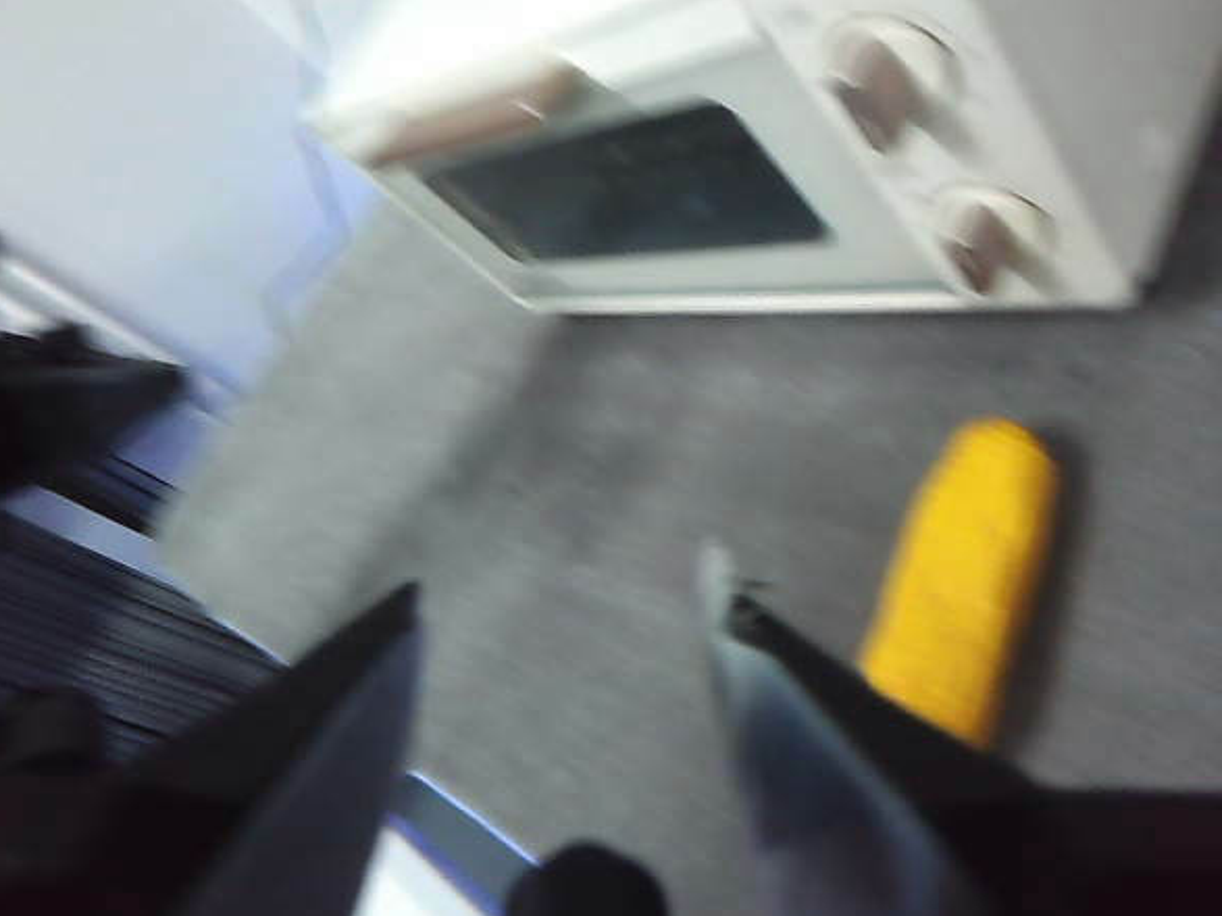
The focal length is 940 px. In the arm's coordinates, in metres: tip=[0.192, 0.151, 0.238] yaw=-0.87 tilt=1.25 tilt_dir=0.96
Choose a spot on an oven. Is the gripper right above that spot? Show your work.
Oven: at (725, 157)
Spot straight below the gripper: below the image
Gap right in the image ~ 0.008 m
Gap up in the image ~ 0.238 m
Image right, in the arm's axes = (cos(yaw), sin(yaw)) = (cos(-0.87), sin(-0.87)) = (0.645, -0.764)
Image up, in the arm's axes = (-sin(yaw), cos(yaw)) = (0.764, 0.645)
Move = gap right * image right + gap up * image up = 0.008 * (0.645, -0.764) + 0.238 * (0.764, 0.645) = (0.187, 0.147) m
Goal = tip + move = (0.192, 0.151) + (0.187, 0.147) = (0.379, 0.298) m
Distance to move = sqrt(0.187**2 + 0.147**2) = 0.238 m
Lined up (within 0.02 m)? 0.238 >= 0.02, so no
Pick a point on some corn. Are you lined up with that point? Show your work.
Corn: at (975, 573)
Spot straight below the gripper: below the image
Gap right in the image ~ 0.021 m
Gap up in the image ~ 0.110 m
Image right, in the arm's axes = (cos(yaw), sin(yaw)) = (cos(-0.87), sin(-0.87)) = (0.645, -0.764)
Image up, in the arm's axes = (-sin(yaw), cos(yaw)) = (0.764, 0.645)
Move = gap right * image right + gap up * image up = 0.021 * (0.645, -0.764) + 0.110 * (0.764, 0.645) = (0.098, 0.055) m
Goal = tip + move = (0.192, 0.151) + (0.098, 0.055) = (0.290, 0.206) m
Distance to move = sqrt(0.098**2 + 0.055**2) = 0.112 m
Lined up (within 0.02 m)? 0.112 >= 0.02, so no
